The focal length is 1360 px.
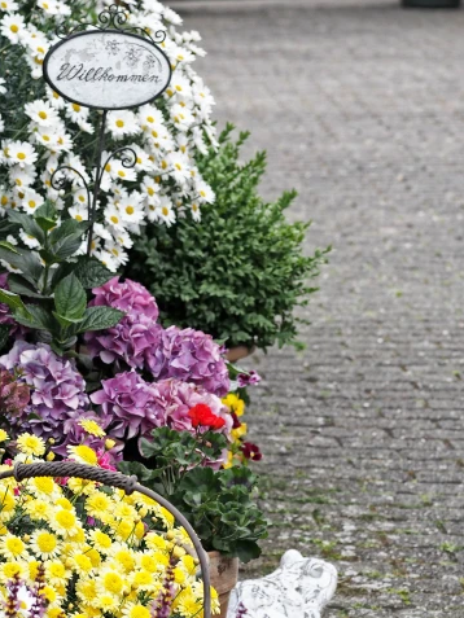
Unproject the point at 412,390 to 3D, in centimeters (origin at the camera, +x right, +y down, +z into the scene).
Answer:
(72, 33, 546)

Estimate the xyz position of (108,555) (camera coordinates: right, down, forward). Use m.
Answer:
(-0.26, 0.51, 2.80)

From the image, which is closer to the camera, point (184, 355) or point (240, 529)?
point (240, 529)

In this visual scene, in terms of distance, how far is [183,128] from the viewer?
4.28 meters

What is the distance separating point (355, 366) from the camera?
575cm

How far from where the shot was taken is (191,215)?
440 cm

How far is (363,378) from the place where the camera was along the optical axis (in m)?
5.59

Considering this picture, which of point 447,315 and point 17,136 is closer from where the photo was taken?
point 17,136

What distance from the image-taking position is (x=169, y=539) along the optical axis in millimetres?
3012

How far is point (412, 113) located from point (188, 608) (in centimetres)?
846

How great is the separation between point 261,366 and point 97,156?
6.83 feet

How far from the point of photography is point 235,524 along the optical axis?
3.20 m

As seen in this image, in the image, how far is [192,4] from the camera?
16.8 metres

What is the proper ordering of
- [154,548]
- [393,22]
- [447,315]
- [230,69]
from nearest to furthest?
[154,548] < [447,315] < [230,69] < [393,22]

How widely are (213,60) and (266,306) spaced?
862 centimetres

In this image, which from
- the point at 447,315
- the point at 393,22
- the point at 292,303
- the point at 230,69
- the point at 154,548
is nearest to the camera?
the point at 154,548

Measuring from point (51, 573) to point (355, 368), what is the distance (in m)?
3.20

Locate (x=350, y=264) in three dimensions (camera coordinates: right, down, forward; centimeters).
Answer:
(62, -23, 718)

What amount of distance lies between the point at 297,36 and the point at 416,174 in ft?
18.9

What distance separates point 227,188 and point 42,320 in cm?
124

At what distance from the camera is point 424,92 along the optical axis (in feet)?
38.0

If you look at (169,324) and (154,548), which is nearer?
(154,548)

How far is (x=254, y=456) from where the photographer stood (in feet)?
13.4
